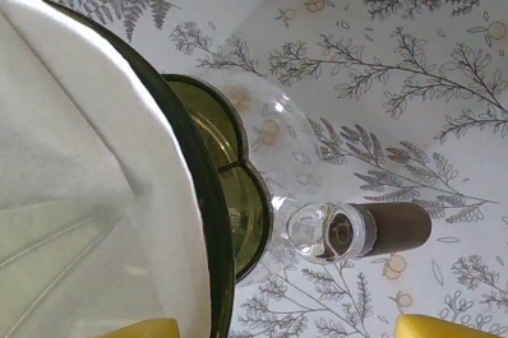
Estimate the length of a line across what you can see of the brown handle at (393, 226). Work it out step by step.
Physical size ~ 2.0 cm
Endpoints: (390, 203), (397, 251)
Size in pixels = sqrt((397 - 390)**2 + (251 - 203)**2) = 49 px
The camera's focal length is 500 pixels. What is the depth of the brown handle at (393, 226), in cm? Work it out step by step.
Distance from the camera = focal length * physical size / size in pixels = 500 * 2.0 / 49 = 20.4 cm
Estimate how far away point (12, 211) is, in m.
0.127
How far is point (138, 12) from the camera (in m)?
0.285
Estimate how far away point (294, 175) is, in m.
0.275
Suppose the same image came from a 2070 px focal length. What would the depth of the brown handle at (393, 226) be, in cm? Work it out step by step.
Distance from the camera = focal length * physical size / size in pixels = 2070 * 2.0 / 49 = 84.5 cm
